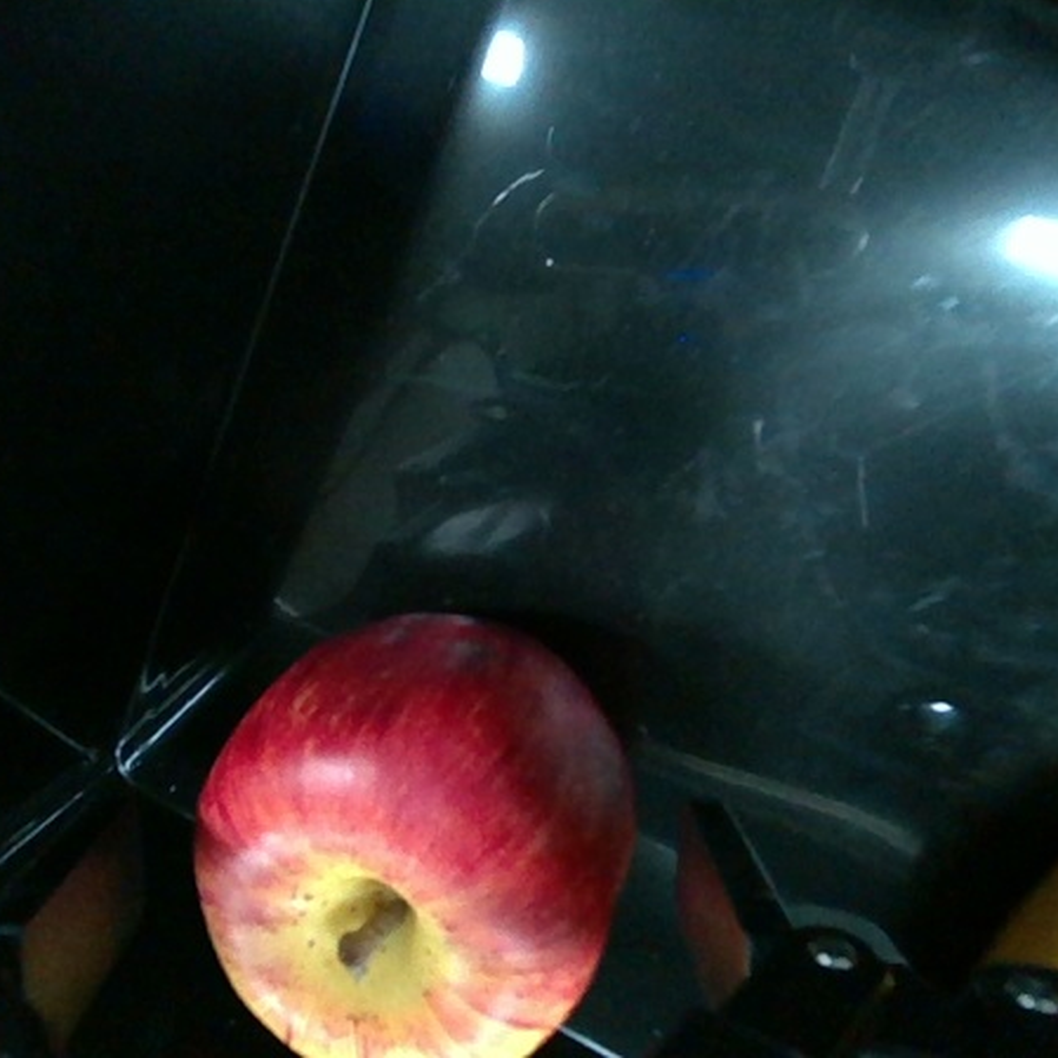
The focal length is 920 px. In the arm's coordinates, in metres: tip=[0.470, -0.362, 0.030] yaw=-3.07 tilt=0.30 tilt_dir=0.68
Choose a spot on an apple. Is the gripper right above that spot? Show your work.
Apple: at (415, 847)
Where the gripper would land: (409, 847)
Gap right in the picture ≈ 0.013 m
Gap up in the picture ≈ 0.025 m
Picture right, in the arm's axes = (cos(yaw), sin(yaw)) = (cos(-3.07), sin(-3.07)) = (-0.997, -0.072)
Picture up, in the arm's axes = (-sin(yaw), cos(yaw)) = (0.072, -0.997)
Move = gap right × picture right + gap up × picture up = 0.013 × (-0.997, -0.072) + 0.025 × (0.072, -0.997) = (-0.011, -0.026) m
Goal = tip + move = (0.470, -0.362) + (-0.011, -0.026) = (0.459, -0.388) m
Length of the move = √((-0.011)² + (-0.026)²) = 0.028 m
Lined up (within 0.02 m)? 0.028 ≥ 0.02, so no
